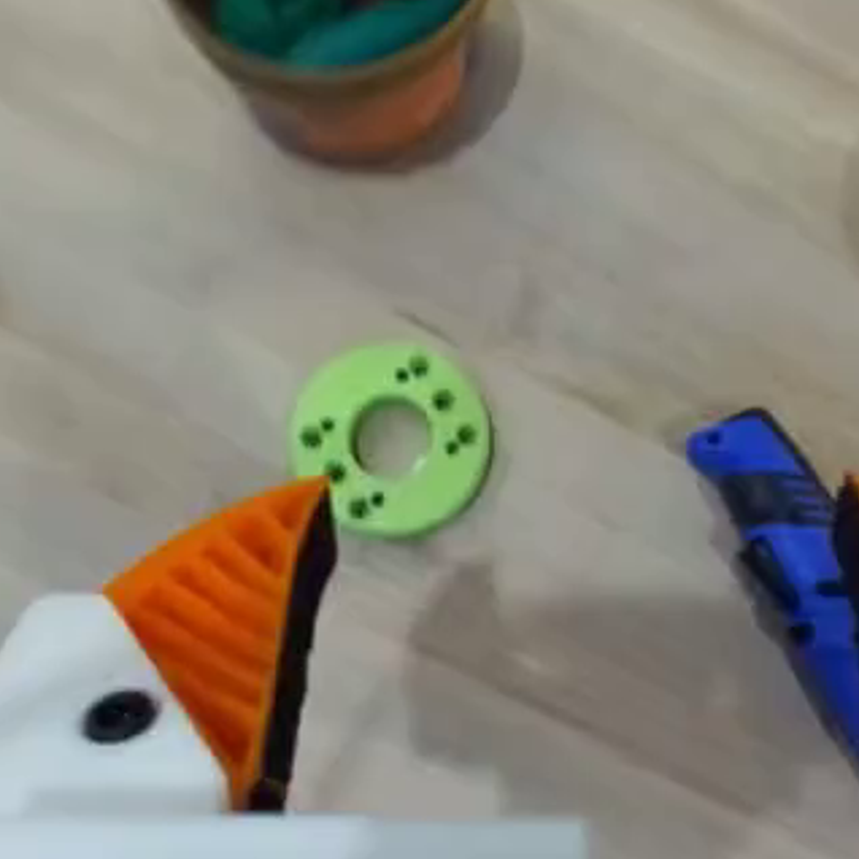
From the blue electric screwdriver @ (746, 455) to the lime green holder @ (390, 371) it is 17 cm.
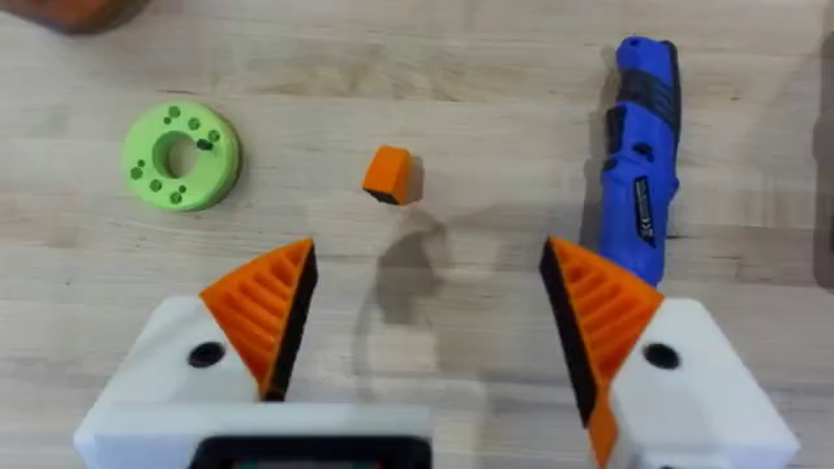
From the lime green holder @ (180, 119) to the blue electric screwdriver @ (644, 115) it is 36 cm.
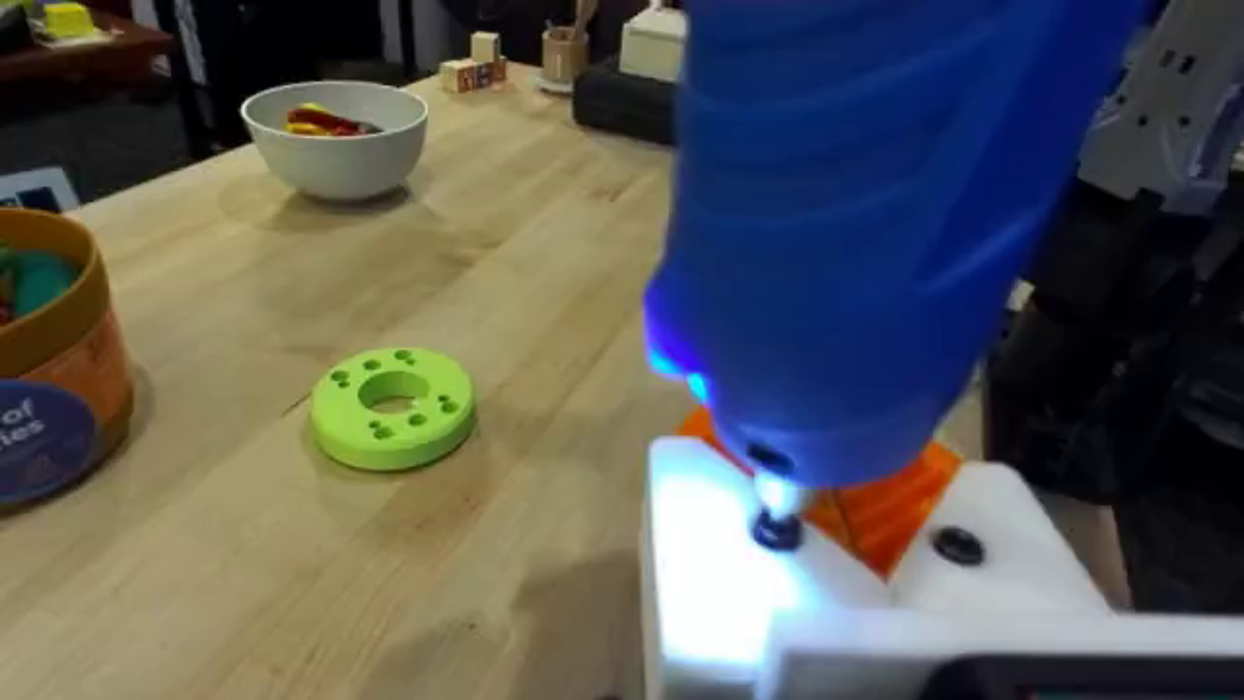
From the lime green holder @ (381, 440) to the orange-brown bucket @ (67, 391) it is 14 cm.
